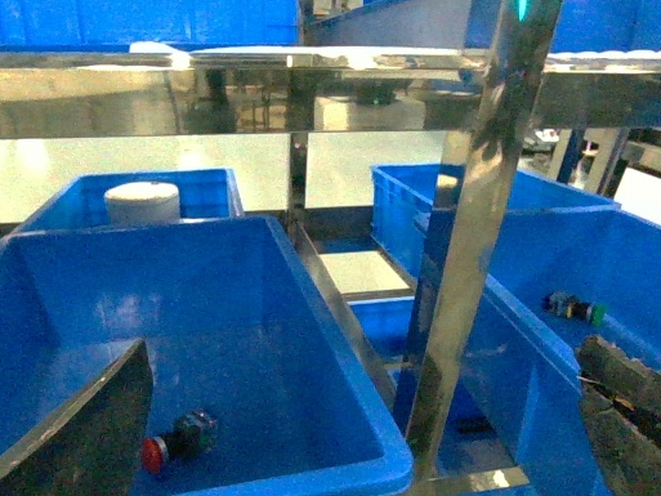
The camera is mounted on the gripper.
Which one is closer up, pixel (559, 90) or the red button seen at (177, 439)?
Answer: pixel (559, 90)
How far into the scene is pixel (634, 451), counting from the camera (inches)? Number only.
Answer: 3.3
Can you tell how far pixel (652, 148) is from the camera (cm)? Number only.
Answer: 114.0
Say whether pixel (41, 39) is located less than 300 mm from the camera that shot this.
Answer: no
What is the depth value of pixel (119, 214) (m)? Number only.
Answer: 0.968
